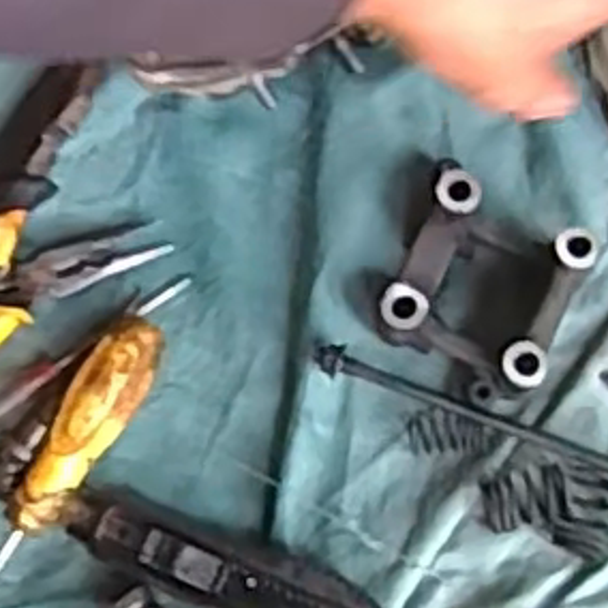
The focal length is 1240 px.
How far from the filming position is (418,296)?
0.494 metres

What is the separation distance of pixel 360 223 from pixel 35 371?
0.154 m

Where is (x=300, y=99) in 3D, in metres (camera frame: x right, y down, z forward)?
(-0.001, -0.094, 0.568)

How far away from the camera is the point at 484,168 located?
0.553 metres

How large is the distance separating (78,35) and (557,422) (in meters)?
0.273

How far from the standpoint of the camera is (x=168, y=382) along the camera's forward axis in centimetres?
54.4

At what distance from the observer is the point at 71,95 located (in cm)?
55.6

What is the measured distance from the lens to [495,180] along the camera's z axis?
0.550 m

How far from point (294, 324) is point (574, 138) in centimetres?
15.4

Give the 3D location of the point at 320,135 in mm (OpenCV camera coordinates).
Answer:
(7, -75, 553)

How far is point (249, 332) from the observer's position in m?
0.544

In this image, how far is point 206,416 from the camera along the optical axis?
538 mm

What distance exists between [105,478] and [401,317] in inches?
5.73

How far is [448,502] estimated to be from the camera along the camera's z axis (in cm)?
51.4

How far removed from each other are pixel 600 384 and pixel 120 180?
234 millimetres

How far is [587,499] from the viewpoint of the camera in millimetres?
510

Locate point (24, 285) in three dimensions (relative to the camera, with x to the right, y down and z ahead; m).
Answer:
(-0.120, -0.008, 0.548)

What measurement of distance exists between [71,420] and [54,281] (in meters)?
0.067
